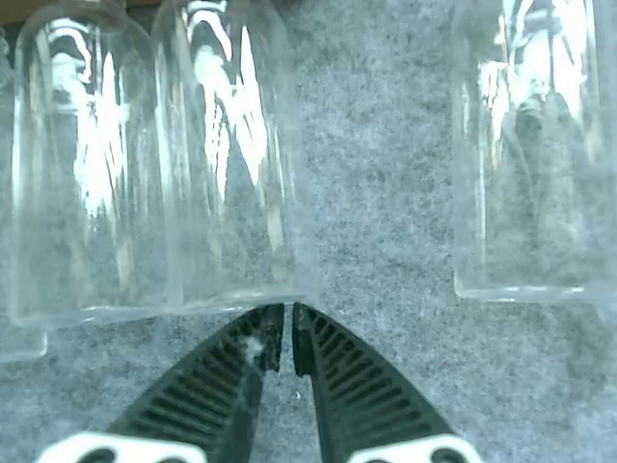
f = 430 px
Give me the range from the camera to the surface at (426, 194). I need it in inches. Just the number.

5.5

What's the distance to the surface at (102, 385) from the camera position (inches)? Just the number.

5.5

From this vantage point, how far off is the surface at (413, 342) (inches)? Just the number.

5.3

